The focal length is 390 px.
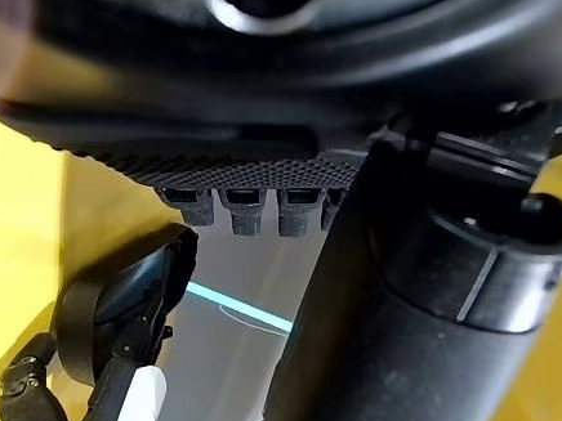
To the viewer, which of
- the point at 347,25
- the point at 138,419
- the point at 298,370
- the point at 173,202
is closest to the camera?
the point at 347,25

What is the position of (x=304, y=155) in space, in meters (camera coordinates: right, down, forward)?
(0.004, -0.009, 0.068)

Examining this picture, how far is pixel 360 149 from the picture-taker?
0.068 metres

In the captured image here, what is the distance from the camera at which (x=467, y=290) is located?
0.052m

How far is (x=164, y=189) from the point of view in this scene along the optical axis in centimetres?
11.7

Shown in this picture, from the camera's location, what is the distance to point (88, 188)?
1.139 ft

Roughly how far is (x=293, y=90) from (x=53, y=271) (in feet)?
1.171

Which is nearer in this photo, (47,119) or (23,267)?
(47,119)

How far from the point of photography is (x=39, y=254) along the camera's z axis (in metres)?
0.316

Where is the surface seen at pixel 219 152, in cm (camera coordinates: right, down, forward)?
(-1.1, -1.0, 6.9)

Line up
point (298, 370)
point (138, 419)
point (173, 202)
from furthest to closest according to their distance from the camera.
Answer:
point (138, 419)
point (173, 202)
point (298, 370)

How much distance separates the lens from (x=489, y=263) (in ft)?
0.165

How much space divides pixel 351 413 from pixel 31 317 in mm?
359

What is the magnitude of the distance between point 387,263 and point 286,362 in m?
0.033

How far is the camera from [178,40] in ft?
0.163

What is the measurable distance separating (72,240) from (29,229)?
5.2 centimetres

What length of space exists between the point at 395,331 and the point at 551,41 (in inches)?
1.58

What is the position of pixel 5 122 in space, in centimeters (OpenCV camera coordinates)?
(-4.4, -1.3, 6.3)

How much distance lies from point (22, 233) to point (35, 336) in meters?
0.106

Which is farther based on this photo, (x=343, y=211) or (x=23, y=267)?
(x=23, y=267)

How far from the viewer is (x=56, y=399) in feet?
0.961

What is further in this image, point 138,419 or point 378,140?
point 138,419

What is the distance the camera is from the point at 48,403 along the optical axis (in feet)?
0.941
